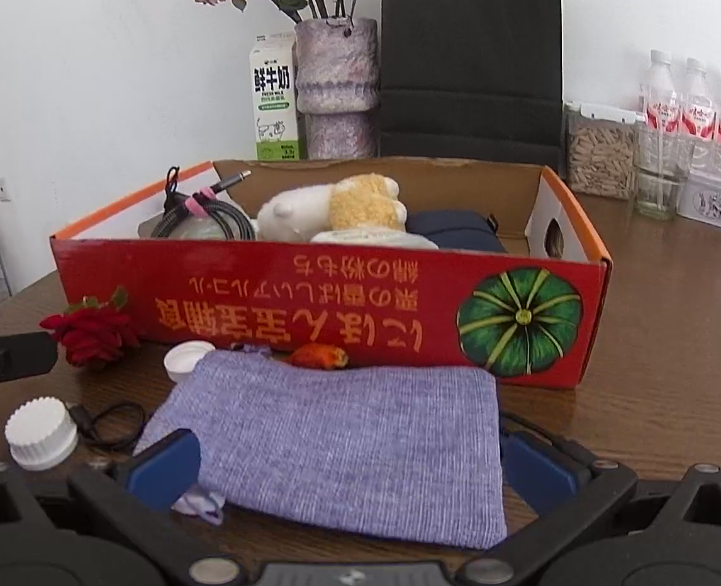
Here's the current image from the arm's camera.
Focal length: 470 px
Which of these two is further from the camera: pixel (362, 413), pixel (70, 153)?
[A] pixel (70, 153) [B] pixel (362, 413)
A

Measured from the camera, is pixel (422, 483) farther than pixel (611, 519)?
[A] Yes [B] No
A

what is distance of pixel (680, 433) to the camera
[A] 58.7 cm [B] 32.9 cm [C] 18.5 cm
C

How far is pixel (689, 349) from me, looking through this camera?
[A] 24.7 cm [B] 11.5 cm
A

